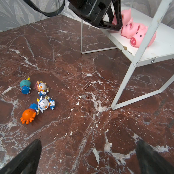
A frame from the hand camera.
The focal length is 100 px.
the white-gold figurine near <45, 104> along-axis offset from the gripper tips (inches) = 6.1
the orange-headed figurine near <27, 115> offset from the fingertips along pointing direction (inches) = 5.0
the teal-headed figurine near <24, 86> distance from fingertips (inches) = 10.9
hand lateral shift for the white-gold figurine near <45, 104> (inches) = 4.3 left
